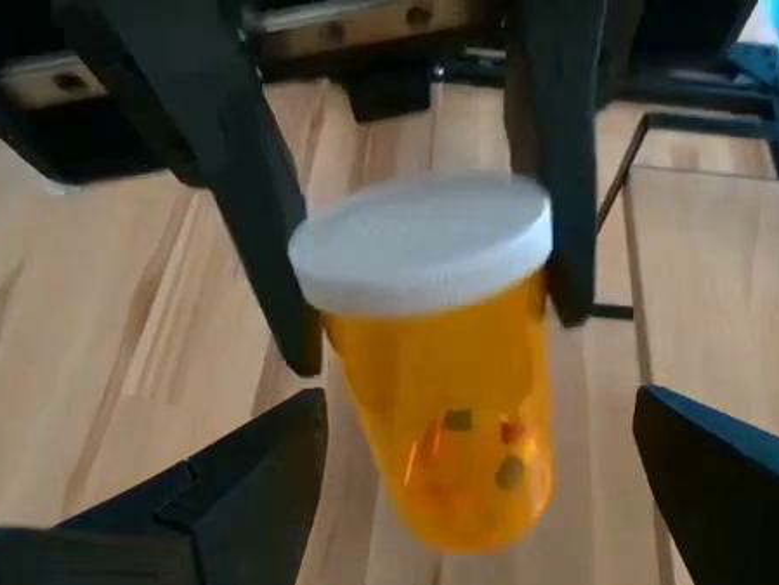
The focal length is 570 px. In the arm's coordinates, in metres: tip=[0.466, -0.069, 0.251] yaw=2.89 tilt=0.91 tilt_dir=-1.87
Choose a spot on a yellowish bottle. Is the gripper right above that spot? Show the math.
Yellowish bottle: at (418, 259)
Going straight down, the gripper lands at: (492, 410)
Offset right in the image ≈ -0.016 m
Offset up in the image ≈ 0.013 m
Image right, in the arm's axes = (cos(yaw), sin(yaw)) = (cos(2.89), sin(2.89)) = (-0.969, 0.249)
Image up, in the arm's axes = (-sin(yaw), cos(yaw)) = (-0.249, -0.969)
Move = offset right × image right + offset up × image up = -0.016 × (-0.969, 0.249) + 0.013 × (-0.249, -0.969) = (0.012, -0.017) m
Goal = tip + move = (0.466, -0.069) + (0.012, -0.017) = (0.478, -0.086) m
Length of the move = √(0.012² + (-0.017)²) = 0.021 m
Lined up (within 0.02 m)? 0.021 ≥ 0.02, so no
